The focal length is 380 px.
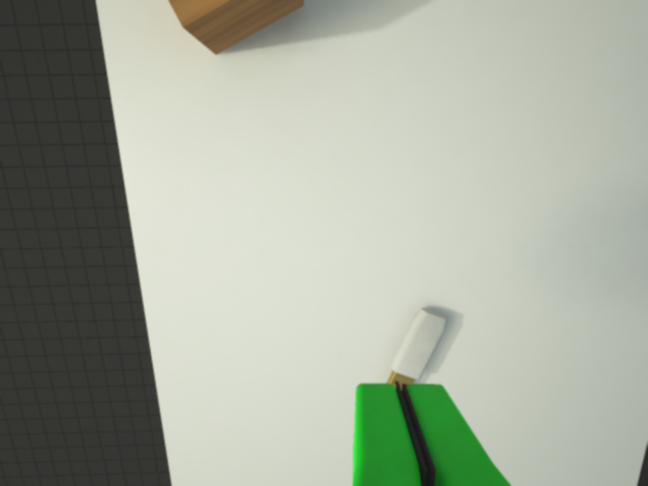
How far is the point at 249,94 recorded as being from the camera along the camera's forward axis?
17.4 cm

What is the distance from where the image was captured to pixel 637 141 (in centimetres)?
18.3

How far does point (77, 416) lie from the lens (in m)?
0.219

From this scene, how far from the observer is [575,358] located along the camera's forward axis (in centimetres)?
21.3

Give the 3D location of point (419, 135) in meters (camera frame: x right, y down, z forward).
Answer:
(0.045, -0.050, 0.180)

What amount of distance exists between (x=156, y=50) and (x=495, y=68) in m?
0.151

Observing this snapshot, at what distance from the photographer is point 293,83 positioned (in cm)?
17.3

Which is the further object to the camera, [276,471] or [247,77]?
[276,471]

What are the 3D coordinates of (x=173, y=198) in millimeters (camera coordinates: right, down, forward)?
(-73, -21, 185)

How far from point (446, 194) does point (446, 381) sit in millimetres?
105

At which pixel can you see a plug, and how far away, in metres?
[417,347], 0.201 metres

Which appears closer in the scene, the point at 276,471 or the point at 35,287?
the point at 35,287

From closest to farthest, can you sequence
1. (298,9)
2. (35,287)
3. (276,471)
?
(298,9)
(35,287)
(276,471)

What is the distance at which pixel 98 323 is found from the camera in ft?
0.669

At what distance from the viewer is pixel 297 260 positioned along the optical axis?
19.5 cm

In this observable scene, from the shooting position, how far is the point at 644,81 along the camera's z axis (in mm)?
176

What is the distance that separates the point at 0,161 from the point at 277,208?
0.132 m

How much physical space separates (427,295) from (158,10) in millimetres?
182
